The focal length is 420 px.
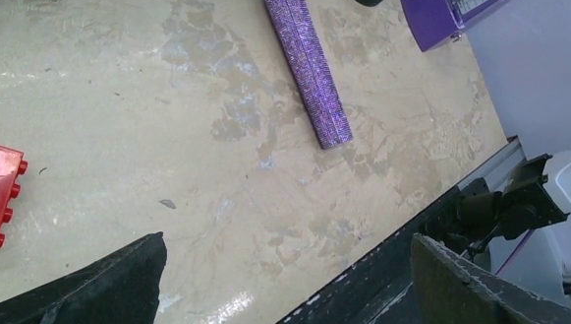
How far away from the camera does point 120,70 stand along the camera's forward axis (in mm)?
362

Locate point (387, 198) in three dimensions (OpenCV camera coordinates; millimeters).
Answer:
(131, 46, 532)

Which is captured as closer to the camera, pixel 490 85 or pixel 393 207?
pixel 393 207

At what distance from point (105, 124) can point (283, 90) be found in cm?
19.4

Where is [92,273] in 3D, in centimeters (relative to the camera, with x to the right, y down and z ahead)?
(-4.7, 2.7, 10.4)

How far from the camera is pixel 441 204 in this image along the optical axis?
0.595 m

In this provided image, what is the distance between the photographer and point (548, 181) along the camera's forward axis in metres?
0.487

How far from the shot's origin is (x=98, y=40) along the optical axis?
357 mm

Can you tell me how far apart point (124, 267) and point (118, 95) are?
0.893ft

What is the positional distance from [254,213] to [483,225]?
13.15 inches

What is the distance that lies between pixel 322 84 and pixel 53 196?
0.907ft

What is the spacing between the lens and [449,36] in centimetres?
65.0

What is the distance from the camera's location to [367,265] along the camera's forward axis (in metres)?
0.478

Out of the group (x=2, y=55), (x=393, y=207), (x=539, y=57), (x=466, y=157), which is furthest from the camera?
(x=539, y=57)

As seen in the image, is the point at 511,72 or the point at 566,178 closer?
the point at 566,178

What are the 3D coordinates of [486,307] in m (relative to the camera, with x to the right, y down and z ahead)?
(0.041, 0.029, 0.082)

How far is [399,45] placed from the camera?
63.2 cm

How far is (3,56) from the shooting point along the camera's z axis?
1.025 ft

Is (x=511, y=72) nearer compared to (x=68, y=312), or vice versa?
(x=68, y=312)

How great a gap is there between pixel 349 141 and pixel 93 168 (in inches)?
11.46

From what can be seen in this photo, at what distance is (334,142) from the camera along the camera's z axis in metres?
0.459

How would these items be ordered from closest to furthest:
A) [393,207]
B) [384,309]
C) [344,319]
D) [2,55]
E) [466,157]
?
1. [2,55]
2. [344,319]
3. [384,309]
4. [393,207]
5. [466,157]

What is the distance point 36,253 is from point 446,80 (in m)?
0.630
